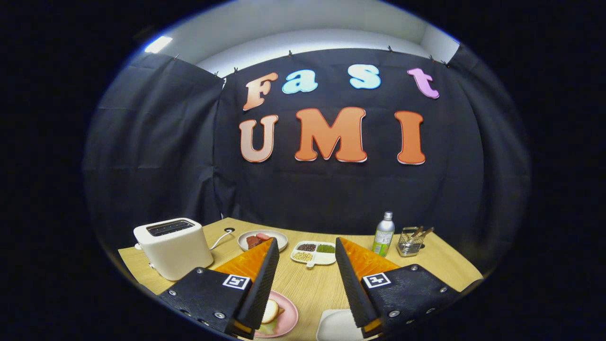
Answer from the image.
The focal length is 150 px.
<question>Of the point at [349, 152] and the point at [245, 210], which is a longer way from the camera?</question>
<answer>The point at [245, 210]</answer>
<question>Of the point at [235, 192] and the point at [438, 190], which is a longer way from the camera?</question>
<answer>The point at [235, 192]</answer>
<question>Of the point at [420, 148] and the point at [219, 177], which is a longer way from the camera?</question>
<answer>The point at [219, 177]</answer>
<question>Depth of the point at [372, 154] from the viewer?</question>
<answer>Around 28.7 inches</answer>
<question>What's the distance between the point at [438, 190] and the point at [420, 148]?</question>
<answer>Around 11.0 inches</answer>
